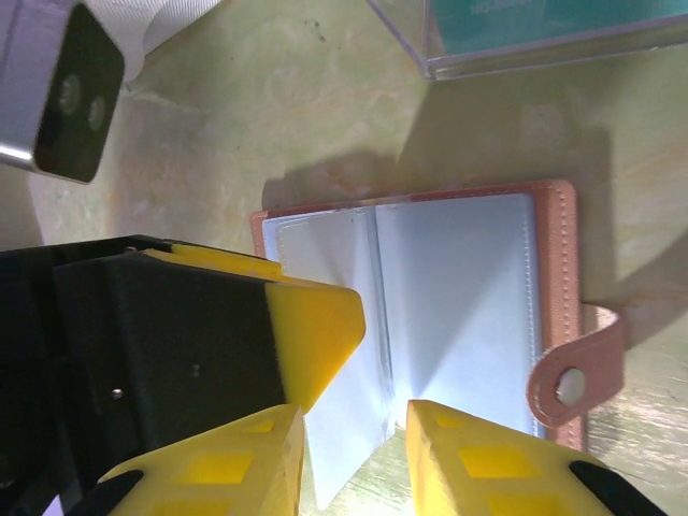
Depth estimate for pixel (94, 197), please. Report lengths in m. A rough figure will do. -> 0.37 m
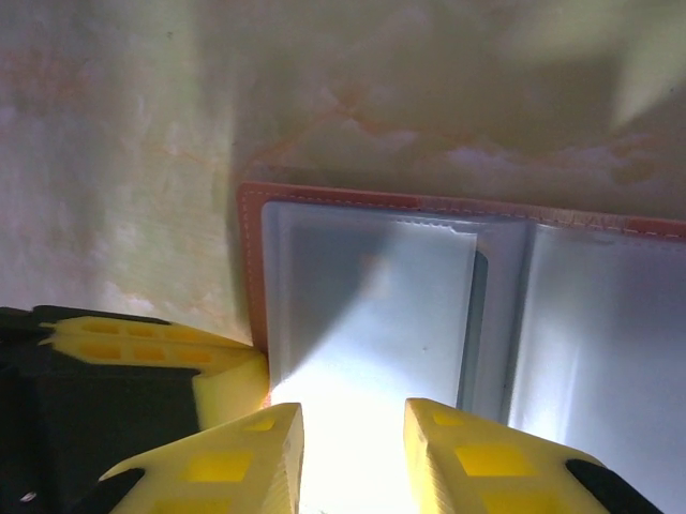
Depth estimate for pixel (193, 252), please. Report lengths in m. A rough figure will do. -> 0.16 m
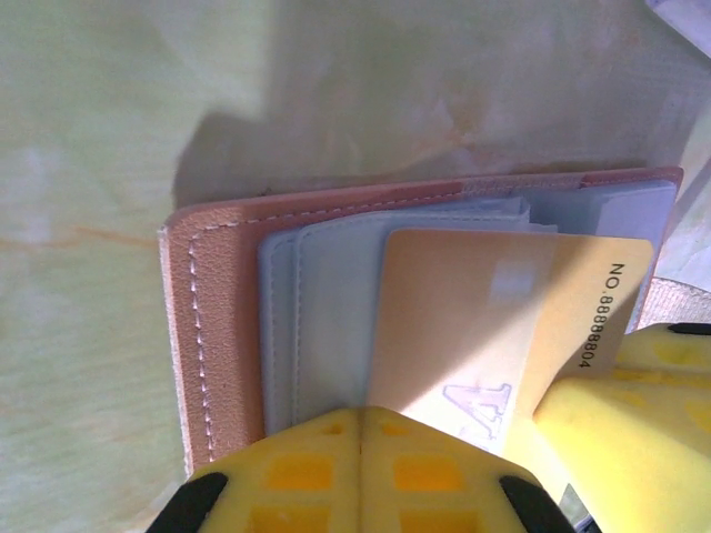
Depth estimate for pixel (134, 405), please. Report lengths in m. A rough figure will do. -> 0.07 m
